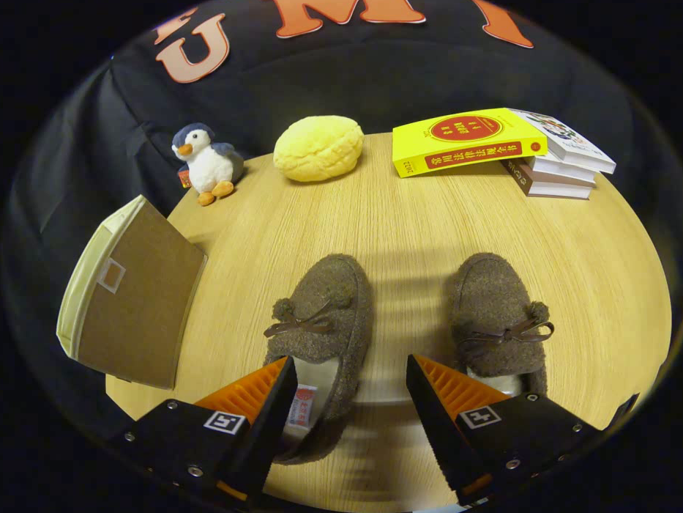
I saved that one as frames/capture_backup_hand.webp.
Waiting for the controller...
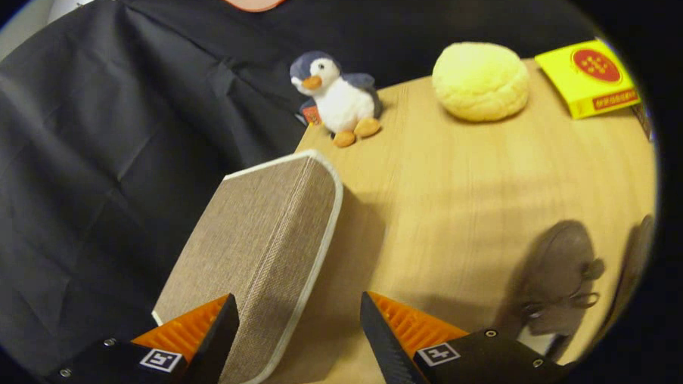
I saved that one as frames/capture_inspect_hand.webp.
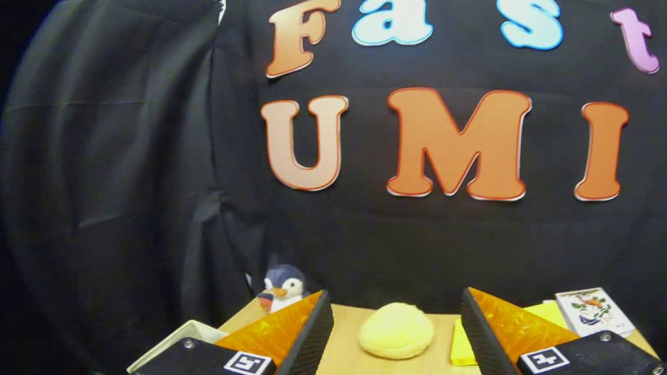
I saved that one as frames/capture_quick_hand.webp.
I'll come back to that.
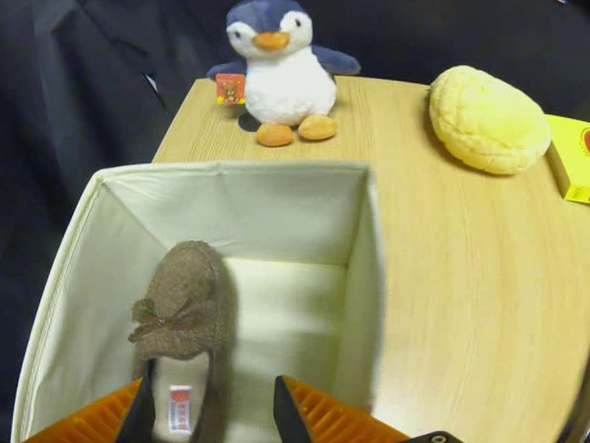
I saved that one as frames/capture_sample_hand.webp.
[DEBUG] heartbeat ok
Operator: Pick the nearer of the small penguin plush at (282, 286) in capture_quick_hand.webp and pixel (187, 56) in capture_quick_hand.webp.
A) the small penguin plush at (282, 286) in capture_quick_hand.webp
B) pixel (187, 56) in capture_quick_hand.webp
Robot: A
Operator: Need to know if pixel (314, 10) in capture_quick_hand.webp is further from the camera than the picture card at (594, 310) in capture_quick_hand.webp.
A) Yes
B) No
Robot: A
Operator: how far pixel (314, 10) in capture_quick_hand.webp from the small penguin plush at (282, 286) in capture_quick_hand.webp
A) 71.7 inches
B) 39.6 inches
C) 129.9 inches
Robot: B
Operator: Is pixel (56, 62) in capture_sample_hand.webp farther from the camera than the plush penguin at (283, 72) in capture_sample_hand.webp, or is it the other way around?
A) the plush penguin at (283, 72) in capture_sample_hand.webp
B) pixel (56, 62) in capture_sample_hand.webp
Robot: B
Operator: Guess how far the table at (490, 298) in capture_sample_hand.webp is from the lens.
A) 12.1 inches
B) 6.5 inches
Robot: A
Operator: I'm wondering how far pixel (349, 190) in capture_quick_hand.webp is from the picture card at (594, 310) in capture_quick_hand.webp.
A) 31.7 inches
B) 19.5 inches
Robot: A
